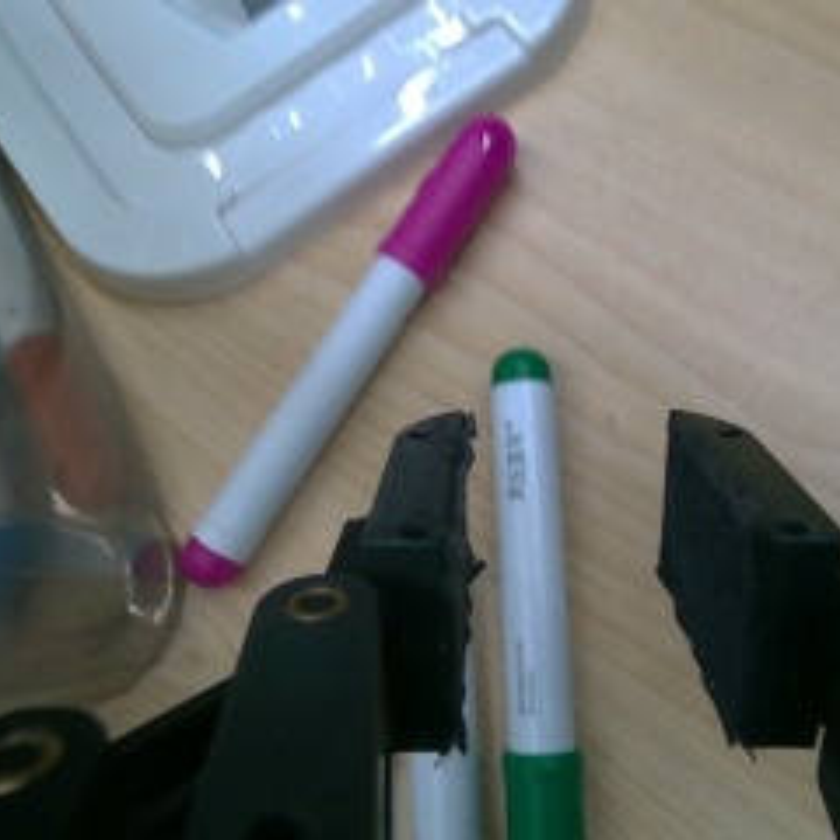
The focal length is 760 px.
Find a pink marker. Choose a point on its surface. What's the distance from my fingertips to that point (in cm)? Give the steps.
Where the fingertips would meet: at (563, 464), depth ≈ 11.2 cm
Pink marker: at (460, 187), depth ≈ 18.9 cm
Forward = object depth - fingertip depth = 18.9 - 11.2 = 7.7 cm
Right of the fingertips ≈ -1.9 cm
Down from the fingertips ≈ -6.4 cm
Total distance = sqrt(forward^2 + right^2 + down^2) = sqrt(7.7^2 + (-1.9)^2 + (-6.4)^2) = 10.2 cm
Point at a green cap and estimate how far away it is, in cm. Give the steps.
Pixel: (544, 778)
Opposite edges: (509, 794), (582, 794)
Apparent size = 582 - 509 = 73 px
Real size ≈ 1.5 cm
Distance = focal length * real size / apparent size = 760 * 1.5 / 73 = 15.6 cm
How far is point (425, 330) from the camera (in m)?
0.197
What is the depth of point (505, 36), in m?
0.204
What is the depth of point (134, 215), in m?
0.203
